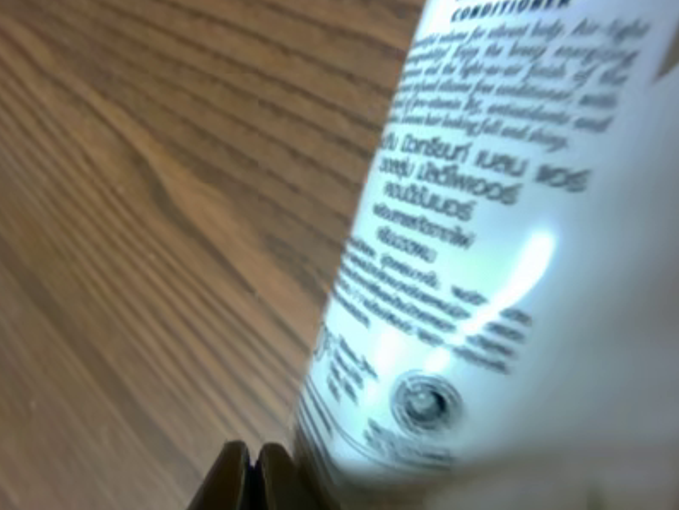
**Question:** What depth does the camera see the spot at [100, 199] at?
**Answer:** I'd estimate 167 mm.

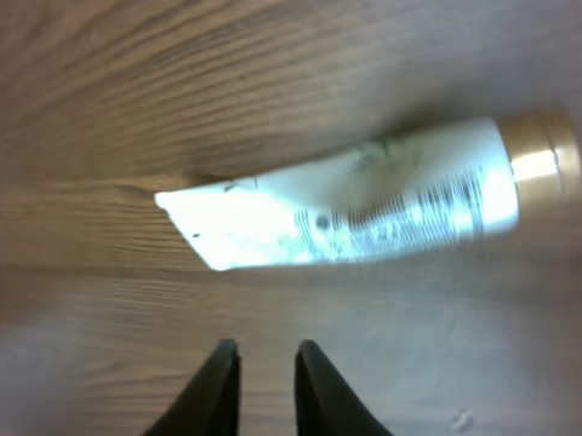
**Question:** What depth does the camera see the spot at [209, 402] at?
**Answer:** I'd estimate 63 mm.

